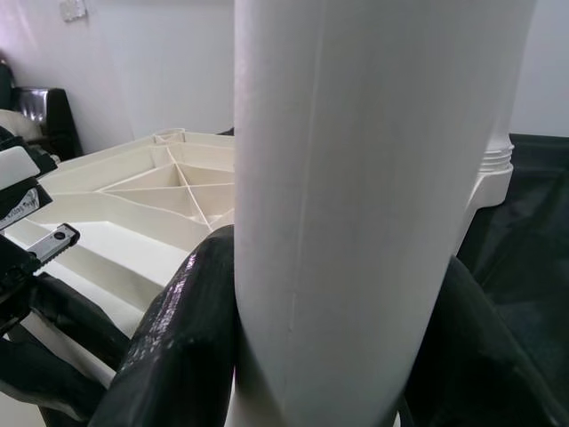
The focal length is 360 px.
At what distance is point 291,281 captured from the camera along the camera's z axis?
0.177ft

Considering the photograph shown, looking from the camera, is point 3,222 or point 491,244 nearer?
point 3,222

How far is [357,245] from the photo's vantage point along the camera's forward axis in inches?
2.00

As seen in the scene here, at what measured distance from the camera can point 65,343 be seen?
191mm

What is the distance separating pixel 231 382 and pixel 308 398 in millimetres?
14

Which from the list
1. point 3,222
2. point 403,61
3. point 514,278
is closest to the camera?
point 403,61

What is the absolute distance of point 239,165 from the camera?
0.058 metres

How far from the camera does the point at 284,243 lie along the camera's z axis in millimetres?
53

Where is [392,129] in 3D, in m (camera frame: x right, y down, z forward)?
(0.015, -0.011, 0.050)

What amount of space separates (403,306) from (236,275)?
0.028 m

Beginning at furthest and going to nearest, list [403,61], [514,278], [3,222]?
[514,278] → [3,222] → [403,61]

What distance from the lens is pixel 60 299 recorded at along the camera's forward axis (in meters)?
0.186

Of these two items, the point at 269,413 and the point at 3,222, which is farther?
the point at 3,222

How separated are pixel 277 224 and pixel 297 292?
0.035 ft

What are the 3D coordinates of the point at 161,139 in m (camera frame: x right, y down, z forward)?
(-0.180, -0.101, 0.528)

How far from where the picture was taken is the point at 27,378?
155mm

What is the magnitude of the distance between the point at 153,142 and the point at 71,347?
1.283ft

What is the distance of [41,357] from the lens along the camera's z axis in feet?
0.538

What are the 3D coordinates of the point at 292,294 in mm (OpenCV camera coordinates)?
(1, 13, 54)

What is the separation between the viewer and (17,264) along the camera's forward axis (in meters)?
0.169

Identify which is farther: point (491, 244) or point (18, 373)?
point (491, 244)

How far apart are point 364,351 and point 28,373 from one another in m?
0.168

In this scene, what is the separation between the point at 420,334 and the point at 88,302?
0.188 metres
